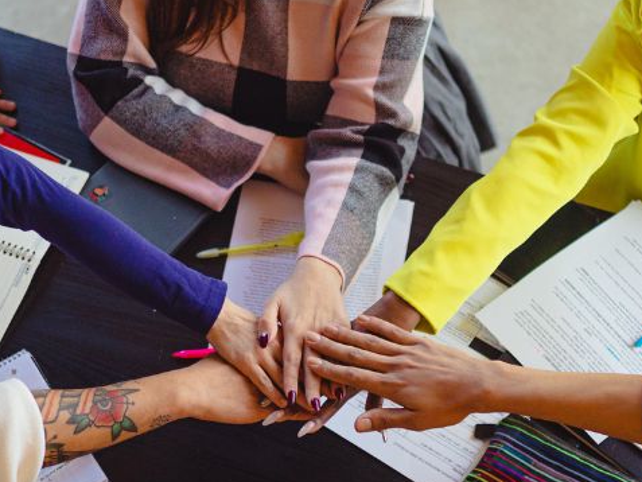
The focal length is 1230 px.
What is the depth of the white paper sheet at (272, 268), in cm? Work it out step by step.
Edge pixels: (230, 247), (408, 247)
Actual size across the view ≈ 24.6 cm
Size in pixels = 408 - 230 = 178 px
Distance = focal length · actual size / size in pixels = 1230 · 24.6 / 178 = 170.0 cm
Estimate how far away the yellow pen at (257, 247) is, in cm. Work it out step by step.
Edge pixels: (196, 257), (303, 236)
Actual size across the view ≈ 15.1 cm
Size in pixels = √((303 - 196)² + (257 - 236)²) = 109 px
Distance = focal length · actual size / size in pixels = 1230 · 15.1 / 109 = 170.4 cm
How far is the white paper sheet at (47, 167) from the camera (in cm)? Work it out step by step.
Edge pixels: (9, 150), (84, 187)
Actual size across the view ≈ 11.9 cm
Size in pixels = √((84 - 9)² + (187 - 150)²) = 84 px
Distance = focal length · actual size / size in pixels = 1230 · 11.9 / 84 = 174.2 cm
